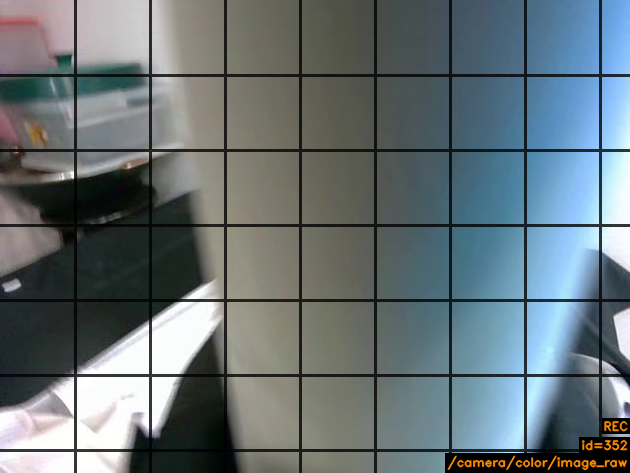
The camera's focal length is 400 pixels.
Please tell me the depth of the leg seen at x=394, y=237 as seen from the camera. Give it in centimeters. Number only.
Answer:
5.3
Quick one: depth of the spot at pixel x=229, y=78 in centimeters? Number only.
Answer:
5.2
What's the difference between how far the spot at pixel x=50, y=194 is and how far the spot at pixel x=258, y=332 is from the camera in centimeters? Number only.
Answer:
70.0
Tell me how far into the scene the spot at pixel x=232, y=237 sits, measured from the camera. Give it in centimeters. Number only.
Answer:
6.1
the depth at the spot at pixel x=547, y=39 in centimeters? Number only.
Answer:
4.4
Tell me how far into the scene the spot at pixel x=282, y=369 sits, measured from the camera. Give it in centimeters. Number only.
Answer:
6.4
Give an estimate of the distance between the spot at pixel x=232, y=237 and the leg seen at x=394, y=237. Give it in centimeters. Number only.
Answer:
2.4
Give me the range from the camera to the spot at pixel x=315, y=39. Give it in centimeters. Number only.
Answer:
4.7
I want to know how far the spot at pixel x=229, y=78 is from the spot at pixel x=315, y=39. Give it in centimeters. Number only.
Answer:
1.3
